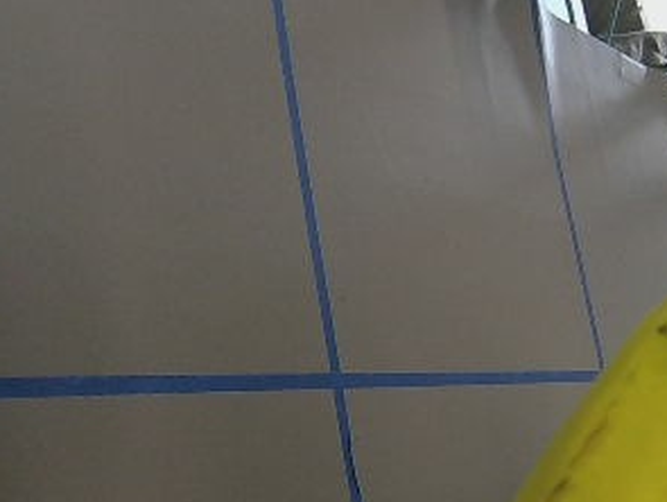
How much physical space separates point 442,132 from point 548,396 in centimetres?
24.4

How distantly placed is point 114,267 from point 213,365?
0.082 meters

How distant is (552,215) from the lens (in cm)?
99.2

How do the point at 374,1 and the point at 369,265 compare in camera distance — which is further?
the point at 374,1

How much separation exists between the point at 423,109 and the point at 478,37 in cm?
15.0

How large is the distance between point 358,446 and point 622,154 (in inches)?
24.45

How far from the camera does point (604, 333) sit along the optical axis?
3.305ft

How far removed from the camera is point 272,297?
0.661 metres

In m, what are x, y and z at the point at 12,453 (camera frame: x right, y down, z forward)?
(-0.148, 0.094, 0.495)

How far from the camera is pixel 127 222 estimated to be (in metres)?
0.588

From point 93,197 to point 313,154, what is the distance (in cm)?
19.7

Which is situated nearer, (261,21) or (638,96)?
(261,21)

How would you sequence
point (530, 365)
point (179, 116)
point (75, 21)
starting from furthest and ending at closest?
point (530, 365) → point (179, 116) → point (75, 21)

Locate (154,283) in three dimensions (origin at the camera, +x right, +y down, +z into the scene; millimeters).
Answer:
(-98, 18, 590)

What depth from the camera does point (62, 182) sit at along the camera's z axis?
563 mm

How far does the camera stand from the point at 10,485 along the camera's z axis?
48.9cm

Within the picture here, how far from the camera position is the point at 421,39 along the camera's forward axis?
89.1 centimetres

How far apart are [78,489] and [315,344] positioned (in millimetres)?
205

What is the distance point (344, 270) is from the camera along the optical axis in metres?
0.725

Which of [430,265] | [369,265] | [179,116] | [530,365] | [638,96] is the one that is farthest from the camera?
[638,96]

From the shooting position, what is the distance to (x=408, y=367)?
0.747 metres

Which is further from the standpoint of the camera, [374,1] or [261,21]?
[374,1]

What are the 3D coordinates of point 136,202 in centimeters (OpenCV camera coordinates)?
(-10.9, -2.7, 59.7)
